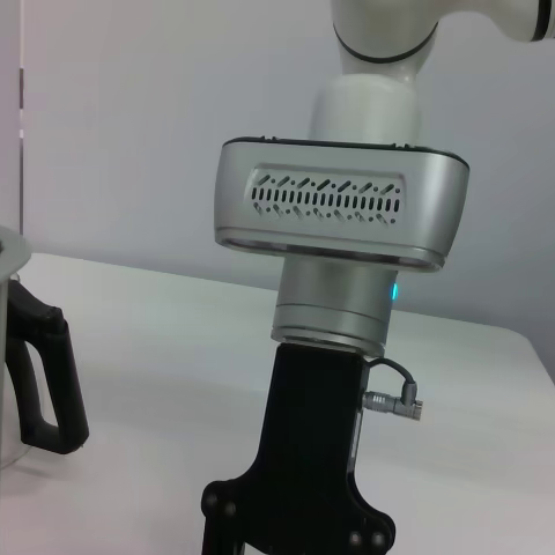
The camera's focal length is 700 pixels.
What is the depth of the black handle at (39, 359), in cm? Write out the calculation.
Actual size ≈ 10.2 cm
Endpoints: (26, 290), (58, 452)
Size in pixels = √((58 - 26)² + (452 - 290)²) = 165 px
Distance = focal length × actual size / size in pixels = 700 × 10.2 / 165 = 43.3 cm
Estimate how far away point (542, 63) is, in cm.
71.2
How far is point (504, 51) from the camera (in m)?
0.712
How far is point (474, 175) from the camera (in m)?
0.757
